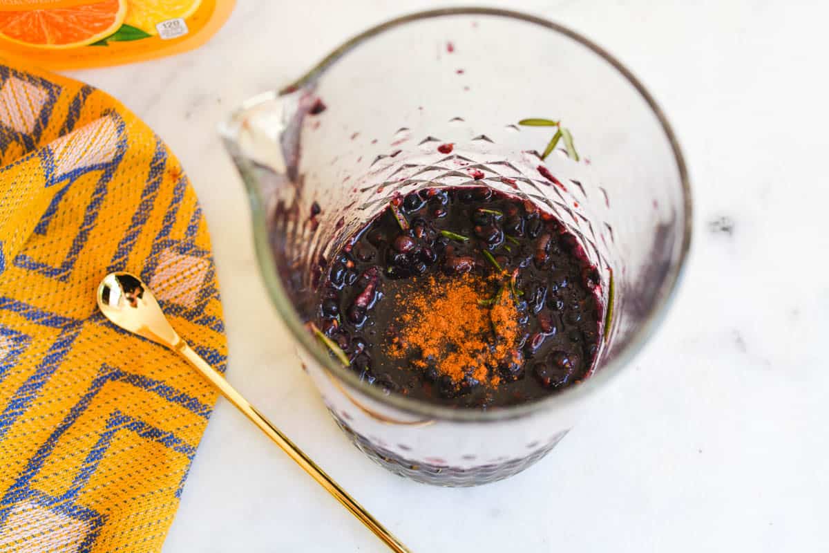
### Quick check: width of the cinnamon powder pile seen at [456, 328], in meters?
about 0.033 meters

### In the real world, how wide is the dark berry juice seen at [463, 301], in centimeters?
about 8.0 centimeters

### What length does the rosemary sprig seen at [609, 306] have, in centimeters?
about 2.0 centimeters

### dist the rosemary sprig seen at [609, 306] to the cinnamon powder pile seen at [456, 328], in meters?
about 0.044 meters

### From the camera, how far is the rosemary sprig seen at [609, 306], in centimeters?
about 32.8 centimeters

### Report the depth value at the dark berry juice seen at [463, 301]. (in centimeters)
about 33.5 centimeters

